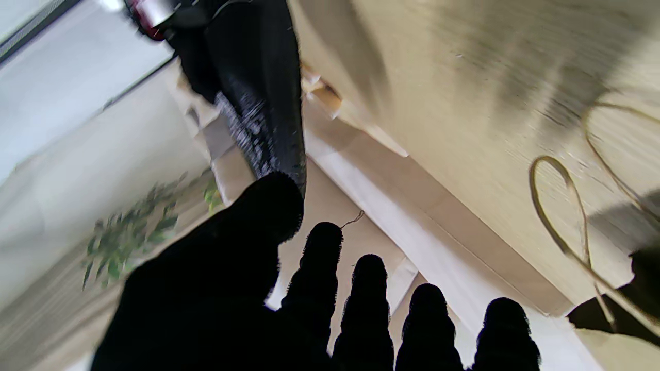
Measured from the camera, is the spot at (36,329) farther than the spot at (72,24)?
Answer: no
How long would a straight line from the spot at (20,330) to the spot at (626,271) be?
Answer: 94.7cm
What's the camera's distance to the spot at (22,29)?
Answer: 80.3cm
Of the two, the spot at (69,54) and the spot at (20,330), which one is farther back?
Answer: the spot at (69,54)
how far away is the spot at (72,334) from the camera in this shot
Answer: 51.0cm
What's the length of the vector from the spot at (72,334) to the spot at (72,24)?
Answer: 91.1cm
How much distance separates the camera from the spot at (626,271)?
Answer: 22.7cm
